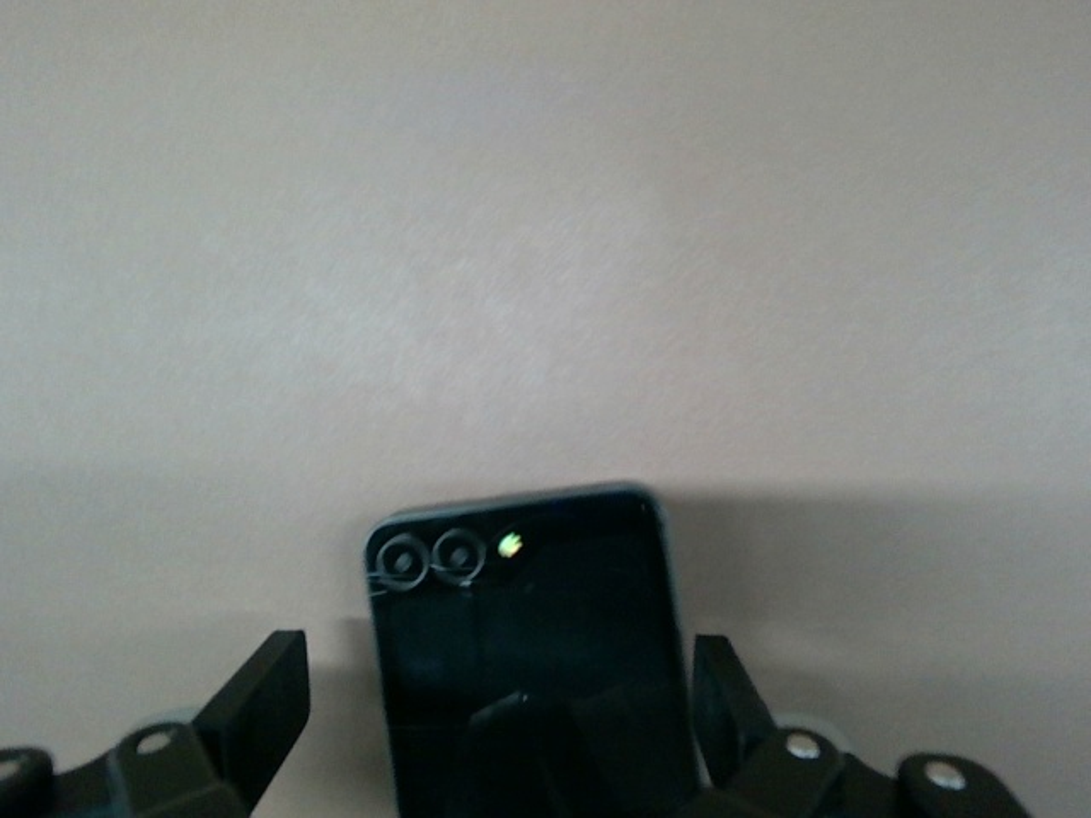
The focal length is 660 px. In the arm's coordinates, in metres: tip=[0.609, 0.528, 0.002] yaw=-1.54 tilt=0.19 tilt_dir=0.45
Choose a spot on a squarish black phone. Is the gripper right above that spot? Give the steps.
Squarish black phone: pixel (522, 656)
Where the gripper would land: (506, 651)
Error right in the picture ~ 0.005 m
Error up in the picture ~ 0.001 m
Picture right, in the arm's axes = (cos(yaw), sin(yaw)) = (cos(-1.54), sin(-1.54)) = (0.031, -1.000)
Picture up, in the arm's axes = (-sin(yaw), cos(yaw)) = (1.000, 0.031)
Move = error right * picture right + error up * picture up = 0.005 * (0.031, -1.000) + 0.001 * (1.000, 0.031) = (0.001, -0.005) m
Goal = tip + move = (0.609, 0.528) + (0.001, -0.005) = (0.610, 0.523) m
Distance to move = sqrt(0.001**2 + (-0.005)**2) = 0.005 m
Lined up (within 0.02 m)? 0.005 < 0.02, so yes
